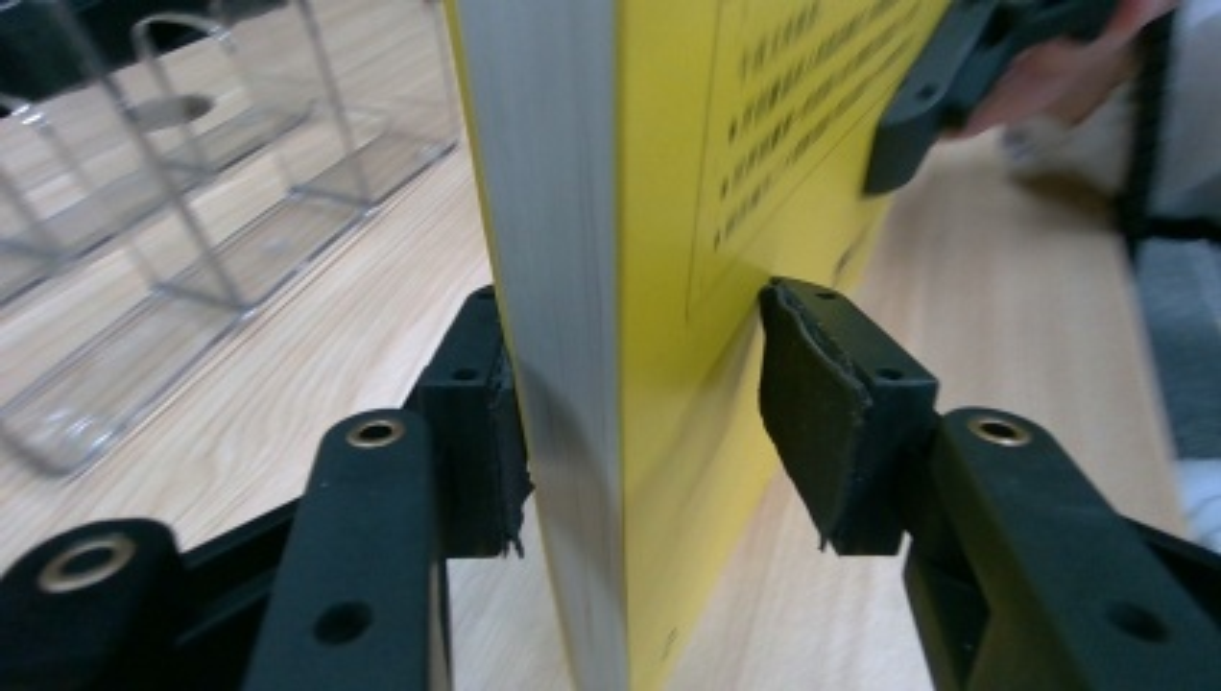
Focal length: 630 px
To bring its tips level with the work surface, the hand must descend 3.4 inches.
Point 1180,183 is 0.7 inches above the work surface.
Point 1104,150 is 1.1 inches above the work surface.
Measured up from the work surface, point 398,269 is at 0.0 inches.
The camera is 6.5 inches above the work surface.
